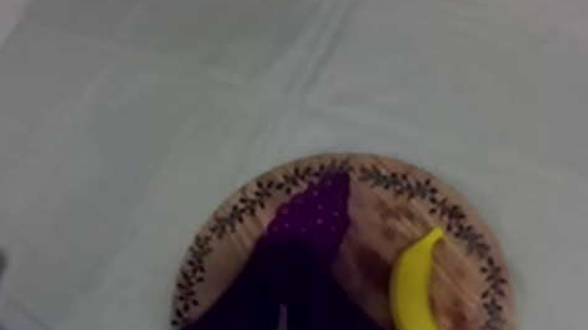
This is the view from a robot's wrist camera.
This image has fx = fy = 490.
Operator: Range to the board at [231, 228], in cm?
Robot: 46.3 cm
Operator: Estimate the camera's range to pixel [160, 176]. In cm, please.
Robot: 50.6 cm
